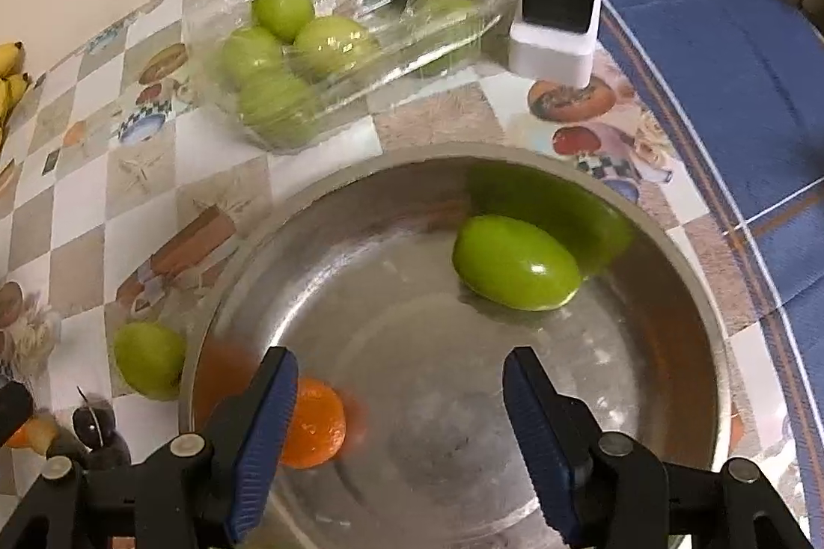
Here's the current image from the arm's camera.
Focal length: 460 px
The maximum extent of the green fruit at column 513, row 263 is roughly 57mm.
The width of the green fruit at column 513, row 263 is 35mm.
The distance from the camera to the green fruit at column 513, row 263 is 183mm.
